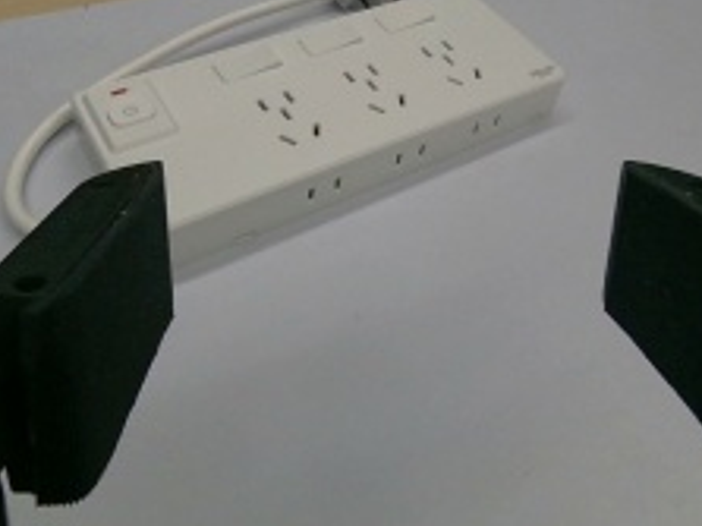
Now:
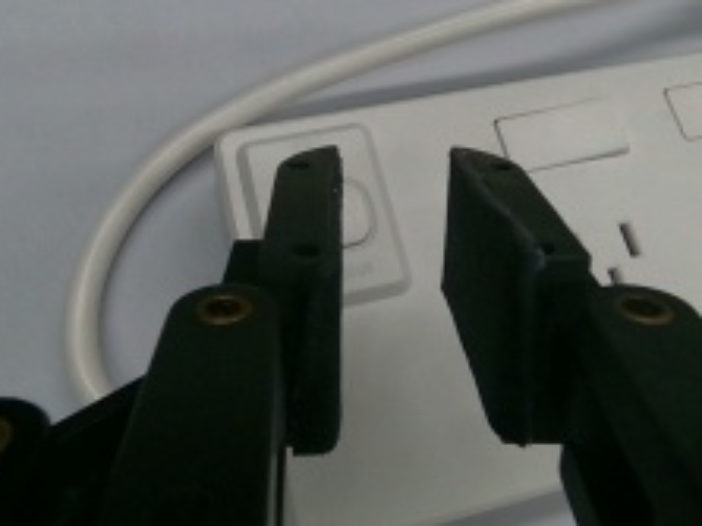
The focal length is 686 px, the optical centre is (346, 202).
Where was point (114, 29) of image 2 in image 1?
[5, 84]
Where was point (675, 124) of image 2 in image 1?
[305, 51]
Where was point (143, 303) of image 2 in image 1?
[43, 193]
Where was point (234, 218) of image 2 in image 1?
[84, 124]
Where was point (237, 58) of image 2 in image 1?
[78, 84]
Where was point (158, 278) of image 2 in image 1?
[50, 182]
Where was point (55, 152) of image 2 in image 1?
out of view
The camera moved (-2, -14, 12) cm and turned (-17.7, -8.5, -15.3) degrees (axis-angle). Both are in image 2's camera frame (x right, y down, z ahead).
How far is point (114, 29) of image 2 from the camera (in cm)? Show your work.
In image 1: (5, 84)
Lens distortion: small
Corrected for the turn = (5, 84) rotated by (17.7, 8.5, 15.3) degrees = (164, -220)
Shift in y = -220 − 29 = -249 px
Pixels from centre = -220 − 202 = -422 px
Depth = (focal length × move down − pixels from centre × move ahead) / shift = (686 × (-14) − (-422) × 12) / (-249) = (-9604 − (-5064)) / (-249) = -4540 / (-249) = 18.2 cm
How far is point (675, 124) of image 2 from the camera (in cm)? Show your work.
In image 1: (305, 51)
Lens distortion: small
Corrected for the turn = (305, 51) rotated by (17.7, 8.5, 15.3) degrees = (486, -188)
Shift in y = -188 − 124 = -312 px
Pixels from centre = -188 − 202 = -390 px
Depth = (focal length × move down − pixels from centre × move ahead) / shift = (686 × (-14) − (-390) × 12) / (-312) = (-9604 − (-4680)) / (-312) = -4924 / (-312) = 15.8 cm
